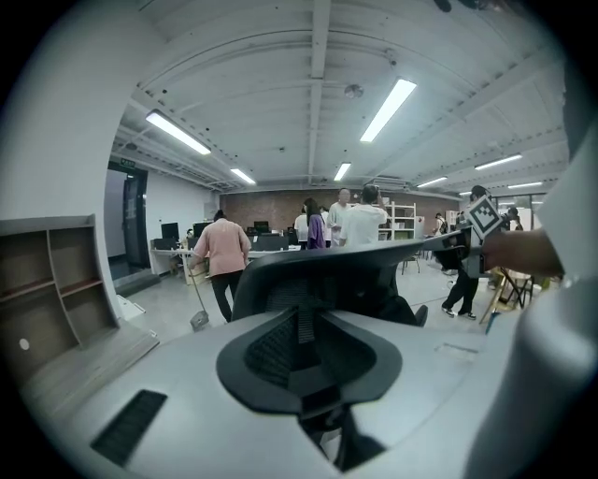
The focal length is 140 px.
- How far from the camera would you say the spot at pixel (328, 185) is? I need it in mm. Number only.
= 4779
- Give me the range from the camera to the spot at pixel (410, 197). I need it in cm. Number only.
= 454.1
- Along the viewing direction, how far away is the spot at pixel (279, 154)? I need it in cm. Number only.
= 321.5
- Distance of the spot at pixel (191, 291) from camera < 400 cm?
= Yep
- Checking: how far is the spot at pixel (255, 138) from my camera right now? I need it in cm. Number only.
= 245.6
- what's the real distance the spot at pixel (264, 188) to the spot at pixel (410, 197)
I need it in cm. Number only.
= 555.8
